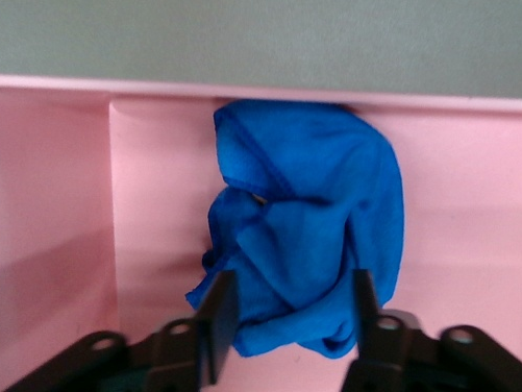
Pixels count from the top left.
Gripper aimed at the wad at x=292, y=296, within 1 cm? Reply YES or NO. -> NO
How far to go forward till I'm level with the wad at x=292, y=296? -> roughly 0.052 m
